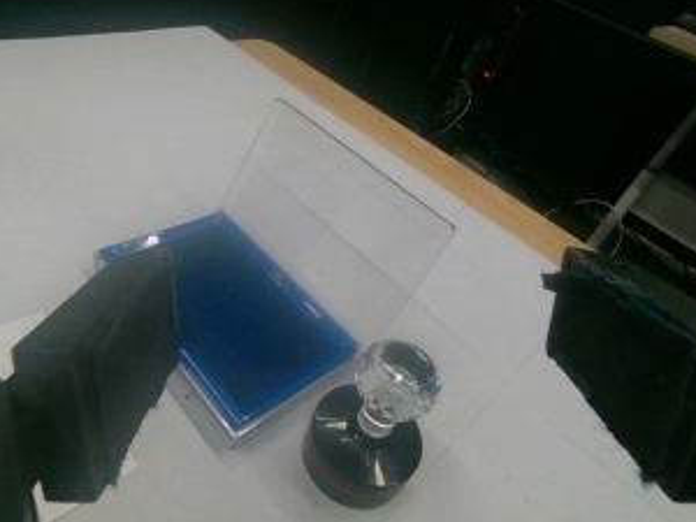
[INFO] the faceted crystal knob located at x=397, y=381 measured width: 3.2 cm
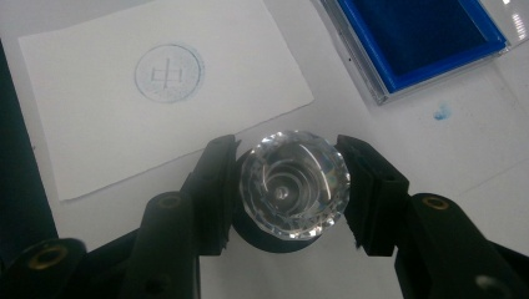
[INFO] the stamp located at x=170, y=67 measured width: 4.1 cm
